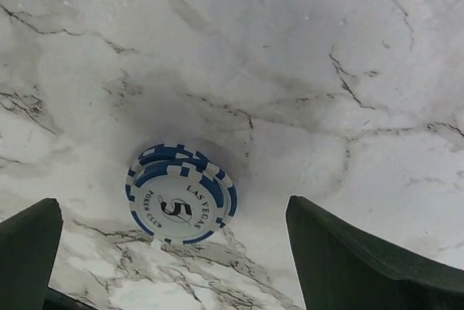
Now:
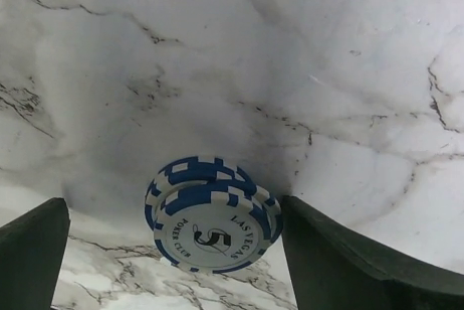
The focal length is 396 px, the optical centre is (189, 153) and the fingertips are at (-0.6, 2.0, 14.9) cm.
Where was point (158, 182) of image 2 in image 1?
[133, 164]
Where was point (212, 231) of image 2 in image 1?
[174, 202]
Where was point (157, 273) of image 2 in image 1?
[150, 258]
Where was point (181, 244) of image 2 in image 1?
[152, 215]
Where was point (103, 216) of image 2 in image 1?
[100, 203]
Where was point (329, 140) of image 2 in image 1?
[267, 123]
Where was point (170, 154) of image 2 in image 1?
[142, 143]
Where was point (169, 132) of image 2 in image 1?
[139, 124]
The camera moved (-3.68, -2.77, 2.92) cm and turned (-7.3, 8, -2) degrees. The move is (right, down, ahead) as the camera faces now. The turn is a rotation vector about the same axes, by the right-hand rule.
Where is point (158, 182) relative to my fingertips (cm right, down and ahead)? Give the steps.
Match in image 1: (133, 164)
Lens distortion: small
With the camera's turn undone = (133, 164) rotated by (7.3, -8, 2) degrees = (75, 110)
Disparity in x = 75 - 158 = -83 px
Pixels from centre = 75 - 189 = -114 px
Depth = (focal length * move right - pixels from centre * move ahead) / disparity = (396 * (-3.68) - (-114) * 2.92) / (-83) = (-1457.28 - (-332.88)) / (-83) = -1124.4 / (-83) = 13.5 cm
Right of the camera = (x - centre x) * depth / focal length = (158 - 189) * 13.5 / 396 = -1.1 cm
Down from the camera = (y - centre y) * depth / focal length = (182 - 153) * 13.5 / 396 = 1.0 cm
Offset = (right, down, depth) - fingertips = (-1.1, 1.0, 13.5) - (-0.6, 2.0, 14.9) = (-0.5, -1.0, -1.4) cm
Would closing now pinch that exact spot? maybe
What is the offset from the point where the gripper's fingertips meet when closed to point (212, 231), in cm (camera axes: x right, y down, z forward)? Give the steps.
Match in image 1: (174, 202)
Lens distortion: small
With the camera's turn undone = (174, 202) rotated by (7.3, -8, 2) degrees = (117, 150)
Disparity in x = 117 - 212 = -95 px
Pixels from centre = 117 - 189 = -72 px
Depth = (focal length * move right - pixels from centre * move ahead) / disparity = (396 * (-3.68) - (-72) * 2.92) / (-95) = (-1457.28 - (-210.24)) / (-95) = -1247.04 / (-95) = 13.1 cm
Right of the camera = (x - centre x) * depth / focal length = (212 - 189) * 13.1 / 396 = 0.8 cm
Down from the camera = (y - centre y) * depth / focal length = (231 - 153) * 13.1 / 396 = 2.6 cm
Offset = (right, down, depth) - fingertips = (0.8, 2.6, 13.1) - (-0.6, 2.0, 14.9) = (1.4, 0.6, -1.8) cm
Would closing now pinch that exact spot? yes
